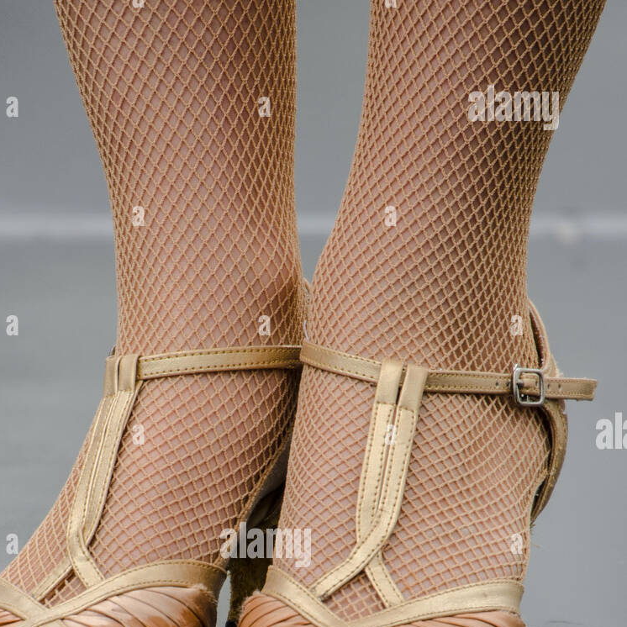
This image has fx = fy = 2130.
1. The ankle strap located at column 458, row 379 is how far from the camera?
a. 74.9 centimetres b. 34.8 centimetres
a
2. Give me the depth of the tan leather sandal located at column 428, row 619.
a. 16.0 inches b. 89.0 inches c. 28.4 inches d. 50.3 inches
c
